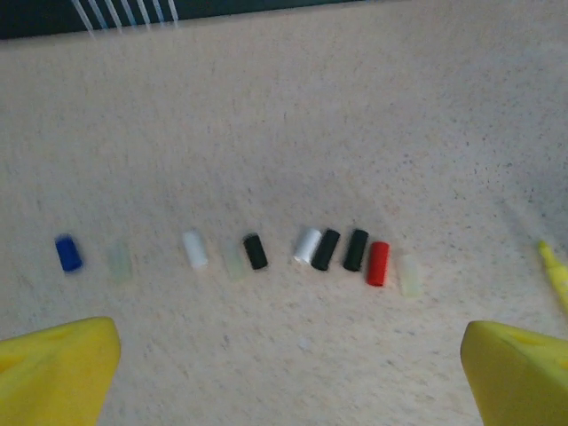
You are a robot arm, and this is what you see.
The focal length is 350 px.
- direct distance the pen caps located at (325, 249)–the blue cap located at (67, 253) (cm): 23
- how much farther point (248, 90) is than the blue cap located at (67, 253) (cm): 10
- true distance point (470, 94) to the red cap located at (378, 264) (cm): 25
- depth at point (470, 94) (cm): 40
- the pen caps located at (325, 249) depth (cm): 31
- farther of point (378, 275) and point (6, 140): point (6, 140)
